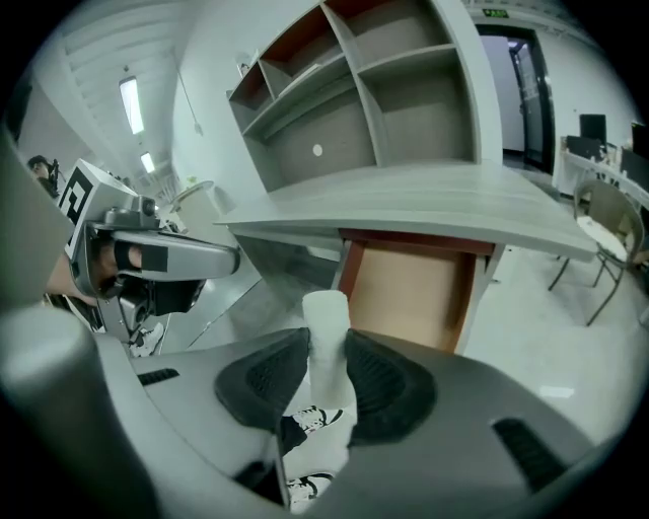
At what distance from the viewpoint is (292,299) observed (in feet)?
3.292

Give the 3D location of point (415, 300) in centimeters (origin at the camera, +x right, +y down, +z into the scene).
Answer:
(13.1, 6.3, 20.8)

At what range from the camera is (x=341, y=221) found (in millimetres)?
159

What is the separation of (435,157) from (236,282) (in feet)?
3.913

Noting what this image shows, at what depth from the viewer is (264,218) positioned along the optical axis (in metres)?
0.272

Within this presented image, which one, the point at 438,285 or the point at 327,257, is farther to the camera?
the point at 327,257

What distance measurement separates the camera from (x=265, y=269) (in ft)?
2.753

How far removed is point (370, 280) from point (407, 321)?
3.52 inches

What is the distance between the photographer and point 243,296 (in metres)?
0.802

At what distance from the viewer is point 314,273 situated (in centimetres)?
81.1

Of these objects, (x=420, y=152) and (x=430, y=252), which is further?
(x=420, y=152)

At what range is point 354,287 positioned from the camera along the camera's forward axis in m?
0.271

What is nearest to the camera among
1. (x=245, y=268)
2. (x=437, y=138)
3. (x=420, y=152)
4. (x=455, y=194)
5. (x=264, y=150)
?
(x=455, y=194)

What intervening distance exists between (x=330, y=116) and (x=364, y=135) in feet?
0.510

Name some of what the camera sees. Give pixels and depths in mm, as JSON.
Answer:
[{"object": "grey wood-grain table", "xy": [407, 208], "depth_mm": 132}, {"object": "open light-brown wooden drawer", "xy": [411, 295], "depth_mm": 213}]

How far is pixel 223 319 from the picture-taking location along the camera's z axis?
717 mm

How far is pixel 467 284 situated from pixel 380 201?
15.4cm

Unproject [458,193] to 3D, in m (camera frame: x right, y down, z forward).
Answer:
(0.142, -0.071, 0.129)
